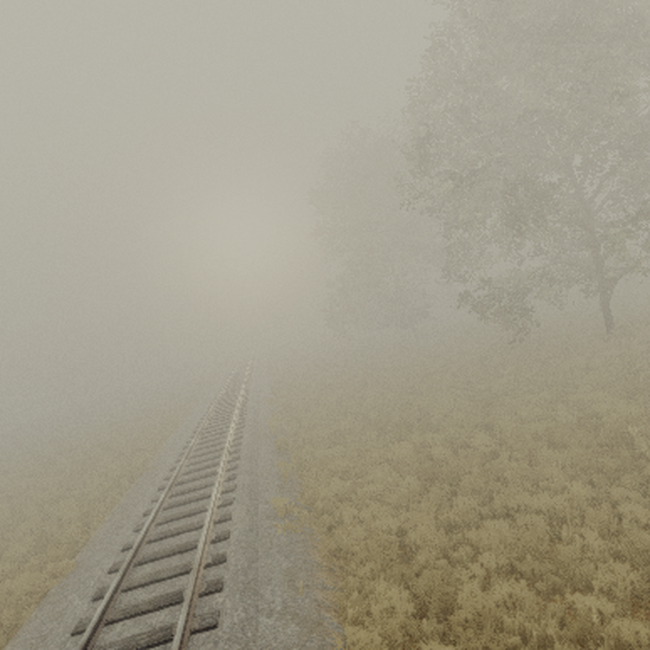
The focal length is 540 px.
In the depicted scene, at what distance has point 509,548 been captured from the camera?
882 centimetres

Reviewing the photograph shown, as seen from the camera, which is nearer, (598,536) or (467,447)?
(598,536)

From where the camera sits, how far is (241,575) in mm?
9533

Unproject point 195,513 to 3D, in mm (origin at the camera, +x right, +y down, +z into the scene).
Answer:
(-3201, 4564, 13227)

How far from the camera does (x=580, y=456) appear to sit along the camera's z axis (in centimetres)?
1113

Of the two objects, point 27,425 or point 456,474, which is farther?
point 27,425

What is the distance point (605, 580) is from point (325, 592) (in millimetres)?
4050

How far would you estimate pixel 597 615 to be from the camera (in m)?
6.82

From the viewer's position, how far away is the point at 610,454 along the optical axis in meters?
11.6

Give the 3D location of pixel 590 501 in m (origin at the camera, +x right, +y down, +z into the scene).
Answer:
(4.52, 3.00, 9.71)

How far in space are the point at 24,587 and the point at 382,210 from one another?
34.9 m

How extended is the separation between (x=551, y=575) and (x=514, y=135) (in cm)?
2346

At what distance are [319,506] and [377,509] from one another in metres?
1.49

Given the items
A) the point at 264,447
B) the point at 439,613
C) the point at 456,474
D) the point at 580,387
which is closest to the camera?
the point at 439,613

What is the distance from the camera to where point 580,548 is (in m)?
8.74

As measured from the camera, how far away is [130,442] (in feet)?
91.5

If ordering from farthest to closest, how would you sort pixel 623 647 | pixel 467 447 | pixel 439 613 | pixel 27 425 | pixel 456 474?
pixel 27 425
pixel 467 447
pixel 456 474
pixel 439 613
pixel 623 647

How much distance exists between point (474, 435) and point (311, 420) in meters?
7.60

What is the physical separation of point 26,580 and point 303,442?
971 centimetres

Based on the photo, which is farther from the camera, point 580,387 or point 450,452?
point 580,387
